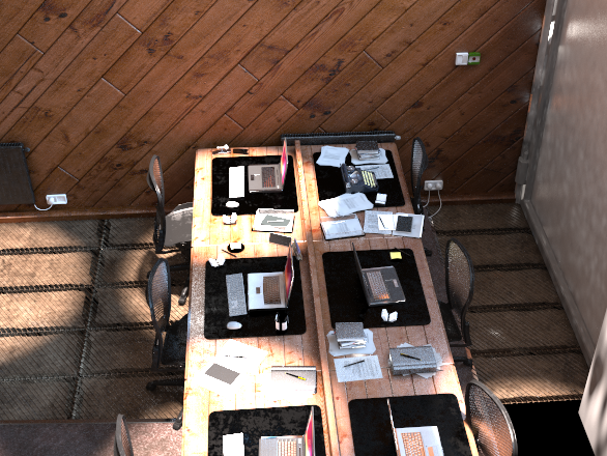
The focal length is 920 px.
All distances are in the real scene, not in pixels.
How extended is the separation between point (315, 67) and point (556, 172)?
2.22 metres

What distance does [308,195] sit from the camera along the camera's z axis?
747 centimetres

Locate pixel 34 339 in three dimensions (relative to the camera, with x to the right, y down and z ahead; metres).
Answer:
(-2.08, 0.87, 7.22)

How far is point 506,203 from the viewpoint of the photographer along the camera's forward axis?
28.3 feet

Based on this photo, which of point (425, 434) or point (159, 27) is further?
point (159, 27)

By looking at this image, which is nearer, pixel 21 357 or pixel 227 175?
pixel 21 357

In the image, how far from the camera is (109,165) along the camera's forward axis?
26.9 feet

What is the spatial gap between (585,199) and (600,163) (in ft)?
1.36

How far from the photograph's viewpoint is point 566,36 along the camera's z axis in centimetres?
737

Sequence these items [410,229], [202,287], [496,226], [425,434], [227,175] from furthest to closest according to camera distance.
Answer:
[496,226], [227,175], [410,229], [202,287], [425,434]

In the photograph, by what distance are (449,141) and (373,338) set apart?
2.76 meters

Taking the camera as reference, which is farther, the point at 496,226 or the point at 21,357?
the point at 496,226

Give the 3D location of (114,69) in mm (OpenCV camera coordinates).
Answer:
(-1541, -1288, 7671)

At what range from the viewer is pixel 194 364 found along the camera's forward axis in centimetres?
595

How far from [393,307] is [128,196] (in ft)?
10.2

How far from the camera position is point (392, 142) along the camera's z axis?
814cm

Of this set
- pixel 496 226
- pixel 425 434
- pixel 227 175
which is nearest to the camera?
pixel 425 434

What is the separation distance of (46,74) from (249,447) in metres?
3.84

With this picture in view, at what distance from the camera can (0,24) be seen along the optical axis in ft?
24.2

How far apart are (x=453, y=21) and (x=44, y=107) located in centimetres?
347

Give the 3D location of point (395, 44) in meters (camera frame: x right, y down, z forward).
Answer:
(0.76, -1.52, 7.67)

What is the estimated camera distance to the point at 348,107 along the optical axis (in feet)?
26.2

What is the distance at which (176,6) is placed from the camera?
7.38 m
